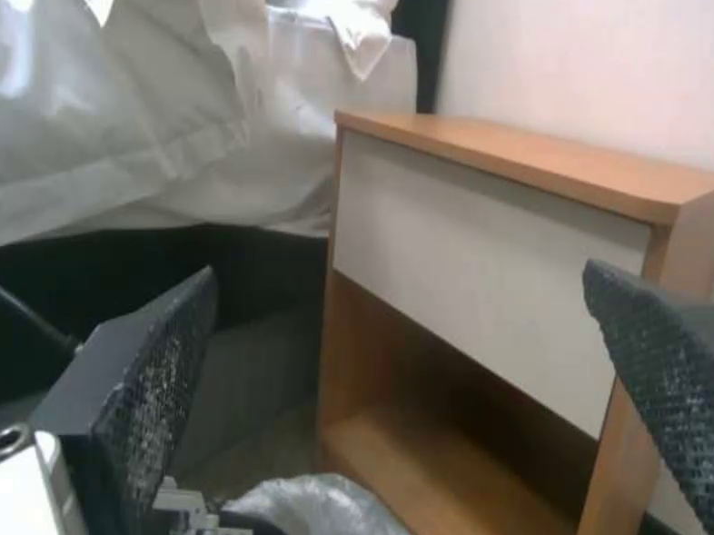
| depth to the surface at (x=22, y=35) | 36.3 cm |
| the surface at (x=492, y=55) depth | 75.2 cm |
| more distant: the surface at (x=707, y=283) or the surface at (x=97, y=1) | the surface at (x=707, y=283) |
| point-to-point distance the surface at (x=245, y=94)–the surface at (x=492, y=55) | 47.3 cm |
